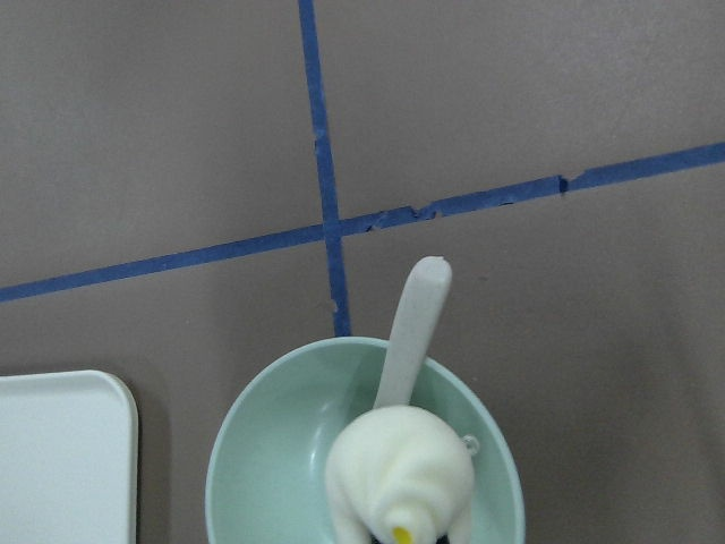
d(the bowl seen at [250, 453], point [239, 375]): 2.4 inches
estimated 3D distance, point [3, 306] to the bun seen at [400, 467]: 12.7 inches
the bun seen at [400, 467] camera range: 7.0 inches
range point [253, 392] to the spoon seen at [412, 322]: 3.1 inches
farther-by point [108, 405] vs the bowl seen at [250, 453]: 2.9 inches
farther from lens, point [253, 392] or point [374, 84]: Point [374, 84]
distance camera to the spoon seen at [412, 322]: 8.9 inches
